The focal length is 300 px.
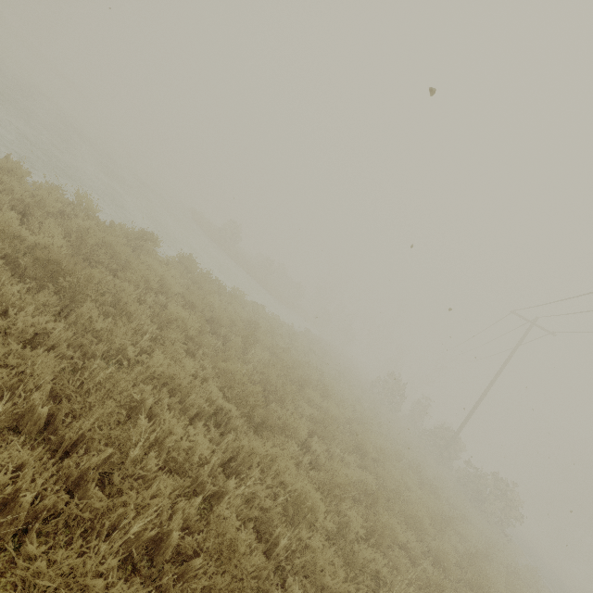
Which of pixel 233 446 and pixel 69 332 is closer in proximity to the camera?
pixel 69 332

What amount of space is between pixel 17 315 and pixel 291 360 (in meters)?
7.50

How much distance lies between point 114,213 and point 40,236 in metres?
7.15

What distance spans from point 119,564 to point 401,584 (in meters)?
4.53

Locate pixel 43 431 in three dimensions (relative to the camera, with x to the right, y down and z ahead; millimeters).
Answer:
(-2337, 1243, 2734)

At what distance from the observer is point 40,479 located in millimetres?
2080

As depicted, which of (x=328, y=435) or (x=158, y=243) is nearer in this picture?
(x=328, y=435)

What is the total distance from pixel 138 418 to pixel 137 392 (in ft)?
1.00

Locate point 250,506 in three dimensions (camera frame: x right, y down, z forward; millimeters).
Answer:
(-561, 2567, 3627)

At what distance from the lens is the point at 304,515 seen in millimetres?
4176

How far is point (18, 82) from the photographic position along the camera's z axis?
15.7 m

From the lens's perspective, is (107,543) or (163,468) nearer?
(107,543)

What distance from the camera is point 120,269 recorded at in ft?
21.2

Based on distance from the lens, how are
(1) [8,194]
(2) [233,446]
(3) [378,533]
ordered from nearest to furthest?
1. (2) [233,446]
2. (3) [378,533]
3. (1) [8,194]

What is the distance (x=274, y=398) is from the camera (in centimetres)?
700

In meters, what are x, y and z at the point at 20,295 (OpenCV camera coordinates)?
(-3.21, -0.02, 3.45)

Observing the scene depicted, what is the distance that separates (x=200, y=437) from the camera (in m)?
3.66

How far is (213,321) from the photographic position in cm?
834

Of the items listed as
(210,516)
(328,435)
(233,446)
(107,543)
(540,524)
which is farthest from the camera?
(540,524)

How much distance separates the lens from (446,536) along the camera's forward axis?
8.41 metres

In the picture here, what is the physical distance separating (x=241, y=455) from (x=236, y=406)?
1338 millimetres
